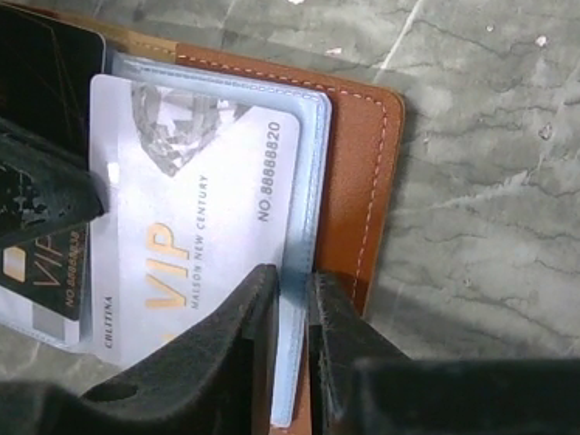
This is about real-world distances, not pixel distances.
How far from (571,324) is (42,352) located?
6.87 inches

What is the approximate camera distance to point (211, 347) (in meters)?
0.094

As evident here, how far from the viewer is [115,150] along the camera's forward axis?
157 millimetres

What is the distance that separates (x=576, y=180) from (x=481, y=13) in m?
0.039

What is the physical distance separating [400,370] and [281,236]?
0.114 metres

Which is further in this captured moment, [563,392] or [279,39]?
[279,39]

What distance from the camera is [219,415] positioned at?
0.075 meters

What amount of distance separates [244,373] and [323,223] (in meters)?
0.055

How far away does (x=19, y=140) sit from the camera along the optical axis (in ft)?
0.488

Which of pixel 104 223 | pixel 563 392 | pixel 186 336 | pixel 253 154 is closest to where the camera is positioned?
pixel 563 392

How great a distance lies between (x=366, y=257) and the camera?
146mm

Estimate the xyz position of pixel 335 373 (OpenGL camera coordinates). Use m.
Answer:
(0.006, -0.021, -0.082)

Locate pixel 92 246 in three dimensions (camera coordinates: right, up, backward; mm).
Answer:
(-55, -8, -171)

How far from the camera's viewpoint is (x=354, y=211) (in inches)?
5.59

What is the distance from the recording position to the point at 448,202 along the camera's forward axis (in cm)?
13.6

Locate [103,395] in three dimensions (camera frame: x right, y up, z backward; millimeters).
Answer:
(-22, -21, -74)

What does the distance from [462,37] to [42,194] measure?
4.12 inches

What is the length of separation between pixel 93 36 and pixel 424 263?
3.84 inches

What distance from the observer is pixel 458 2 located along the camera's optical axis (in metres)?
0.123

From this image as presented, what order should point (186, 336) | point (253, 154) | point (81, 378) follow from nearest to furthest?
point (186, 336)
point (253, 154)
point (81, 378)

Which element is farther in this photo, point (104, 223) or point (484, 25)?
point (104, 223)

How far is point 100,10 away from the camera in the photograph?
0.541 feet
